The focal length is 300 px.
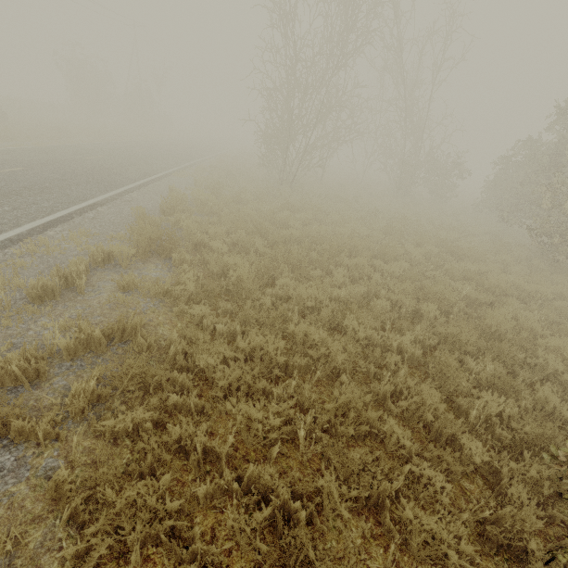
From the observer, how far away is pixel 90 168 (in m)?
13.0

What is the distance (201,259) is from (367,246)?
5484 millimetres

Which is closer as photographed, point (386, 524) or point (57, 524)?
point (57, 524)

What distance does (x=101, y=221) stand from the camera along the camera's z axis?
27.3 ft

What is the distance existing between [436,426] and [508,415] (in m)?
1.32

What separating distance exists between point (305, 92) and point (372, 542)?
17.2 meters

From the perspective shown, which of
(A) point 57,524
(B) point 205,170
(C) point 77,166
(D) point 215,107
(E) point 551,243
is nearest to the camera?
(A) point 57,524

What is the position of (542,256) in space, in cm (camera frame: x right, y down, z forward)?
(1075, -115, 1245)

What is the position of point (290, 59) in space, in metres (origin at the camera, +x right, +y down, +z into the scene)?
(0.30, -10.68, 14.25)

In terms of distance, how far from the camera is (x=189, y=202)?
38.6ft

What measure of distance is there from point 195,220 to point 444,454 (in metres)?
8.41

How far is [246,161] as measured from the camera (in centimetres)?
2525

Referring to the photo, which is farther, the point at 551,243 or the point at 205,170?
the point at 205,170

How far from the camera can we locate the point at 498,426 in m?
3.99

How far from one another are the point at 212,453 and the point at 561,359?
232 inches

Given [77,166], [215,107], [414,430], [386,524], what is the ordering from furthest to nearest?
[215,107]
[77,166]
[414,430]
[386,524]

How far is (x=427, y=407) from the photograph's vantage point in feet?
13.6

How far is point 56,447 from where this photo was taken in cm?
292

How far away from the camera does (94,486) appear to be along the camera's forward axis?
8.87 feet

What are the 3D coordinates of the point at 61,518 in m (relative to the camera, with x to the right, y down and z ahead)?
(-1.90, 2.01, 2.50)

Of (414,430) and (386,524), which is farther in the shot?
(414,430)

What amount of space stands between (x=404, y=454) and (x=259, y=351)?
2.32 metres

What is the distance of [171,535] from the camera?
2.57 metres
